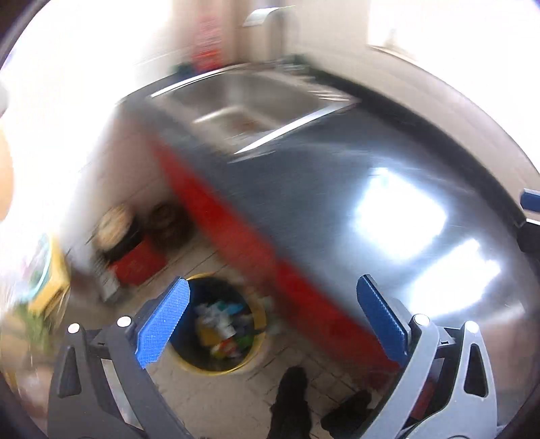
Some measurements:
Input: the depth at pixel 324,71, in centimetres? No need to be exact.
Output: 52 cm from the camera.
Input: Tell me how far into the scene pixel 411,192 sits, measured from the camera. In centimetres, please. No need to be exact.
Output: I'd say 28 cm.
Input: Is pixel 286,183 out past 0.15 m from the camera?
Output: Yes
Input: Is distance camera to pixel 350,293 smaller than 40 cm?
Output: Yes
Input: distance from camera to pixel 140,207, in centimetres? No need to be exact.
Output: About 95 cm from the camera.
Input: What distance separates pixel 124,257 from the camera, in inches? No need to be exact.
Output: Approximately 29 in.
